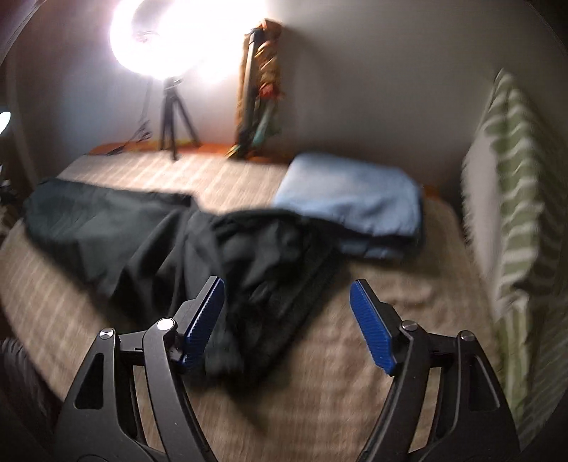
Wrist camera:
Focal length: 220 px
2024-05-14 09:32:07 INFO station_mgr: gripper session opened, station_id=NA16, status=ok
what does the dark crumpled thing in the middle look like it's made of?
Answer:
Dark fabric
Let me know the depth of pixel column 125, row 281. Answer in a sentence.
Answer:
From where the picture was taken, pixel column 125, row 281 is about 20.6 cm away.
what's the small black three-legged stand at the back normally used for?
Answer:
It's normally used to hold a light or camera steady.
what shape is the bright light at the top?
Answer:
It's a round ring.
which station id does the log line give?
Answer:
NA16
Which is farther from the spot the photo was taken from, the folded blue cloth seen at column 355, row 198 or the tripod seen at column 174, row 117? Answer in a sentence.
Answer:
Comparing how far the folded blue cloth seen at column 355, row 198 and the tripod seen at column 174, row 117 are from the camera, the farther is the tripod.
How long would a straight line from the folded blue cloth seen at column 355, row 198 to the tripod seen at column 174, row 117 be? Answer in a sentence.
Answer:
The tripod seen at column 174, row 117 lies at a distance from the folded blue cloth seen at column 355, row 198 of about 48.5 cm.
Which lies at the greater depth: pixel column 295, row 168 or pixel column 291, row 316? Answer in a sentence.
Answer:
Of pixel column 295, row 168 and pixel column 291, row 316, the one farther from the camera is pixel column 295, row 168.
